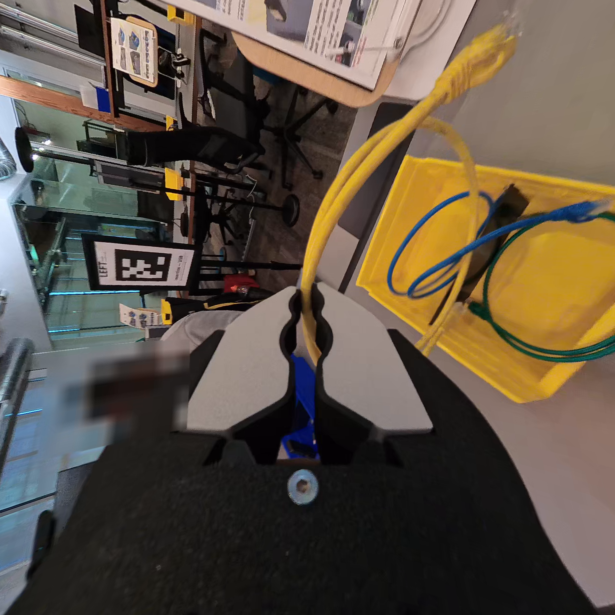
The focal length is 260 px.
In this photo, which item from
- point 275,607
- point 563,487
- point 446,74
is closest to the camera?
point 275,607

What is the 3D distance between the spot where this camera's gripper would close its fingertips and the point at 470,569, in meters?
0.118

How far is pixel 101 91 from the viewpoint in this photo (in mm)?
2672

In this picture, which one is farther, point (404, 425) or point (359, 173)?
point (359, 173)

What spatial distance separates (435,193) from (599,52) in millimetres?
203

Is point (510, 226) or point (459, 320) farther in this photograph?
point (459, 320)

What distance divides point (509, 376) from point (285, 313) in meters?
0.342

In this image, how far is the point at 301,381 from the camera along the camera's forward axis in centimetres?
73.2

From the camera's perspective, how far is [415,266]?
0.477m

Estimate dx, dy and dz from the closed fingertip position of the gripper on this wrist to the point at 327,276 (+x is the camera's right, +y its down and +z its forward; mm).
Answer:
(55, -73, 558)

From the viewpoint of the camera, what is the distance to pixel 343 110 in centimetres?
152.7

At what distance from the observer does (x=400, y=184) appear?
390 mm

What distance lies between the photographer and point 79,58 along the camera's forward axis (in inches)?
163.63

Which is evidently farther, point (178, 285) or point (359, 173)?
point (178, 285)

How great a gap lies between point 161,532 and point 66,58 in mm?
6860

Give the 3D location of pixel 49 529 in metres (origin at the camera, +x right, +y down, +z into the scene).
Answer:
(-2.347, 2.023, 2.350)

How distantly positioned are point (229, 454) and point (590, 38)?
528mm

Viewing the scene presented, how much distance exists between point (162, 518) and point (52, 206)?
662.6cm

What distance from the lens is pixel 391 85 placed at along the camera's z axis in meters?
0.497

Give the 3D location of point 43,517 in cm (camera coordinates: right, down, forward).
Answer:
(-243.9, 194.1, 238.5)

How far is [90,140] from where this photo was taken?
4.396 m

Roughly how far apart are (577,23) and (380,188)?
0.982 feet

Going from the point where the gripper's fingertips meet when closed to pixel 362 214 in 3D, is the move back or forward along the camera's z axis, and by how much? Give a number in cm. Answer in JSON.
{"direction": "forward", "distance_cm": 43.9}

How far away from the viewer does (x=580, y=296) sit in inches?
12.05

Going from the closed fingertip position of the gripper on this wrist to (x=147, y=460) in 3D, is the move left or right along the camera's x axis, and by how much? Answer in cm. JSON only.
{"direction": "left", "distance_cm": 3.4}

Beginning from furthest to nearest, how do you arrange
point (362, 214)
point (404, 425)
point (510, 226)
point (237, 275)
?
point (237, 275) > point (362, 214) > point (510, 226) > point (404, 425)

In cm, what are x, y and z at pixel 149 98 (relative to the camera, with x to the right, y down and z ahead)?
(-216.7, -285.9, 353.0)
